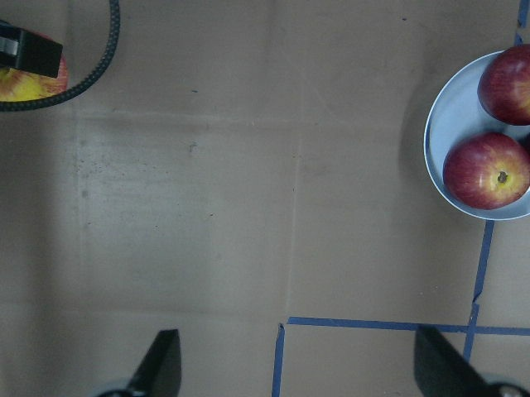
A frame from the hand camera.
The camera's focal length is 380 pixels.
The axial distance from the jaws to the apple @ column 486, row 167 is 224 mm.
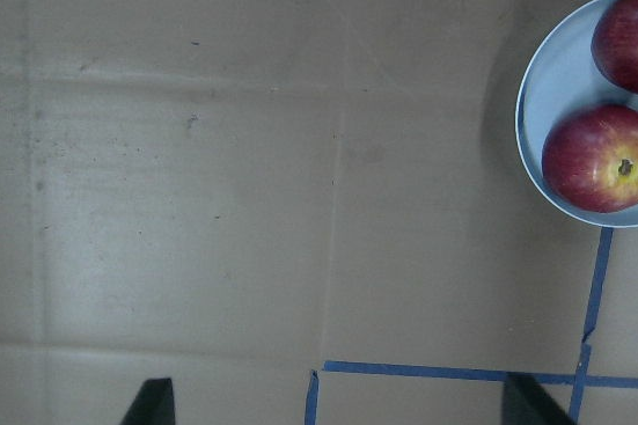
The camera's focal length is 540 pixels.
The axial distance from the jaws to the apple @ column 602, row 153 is 224 mm.
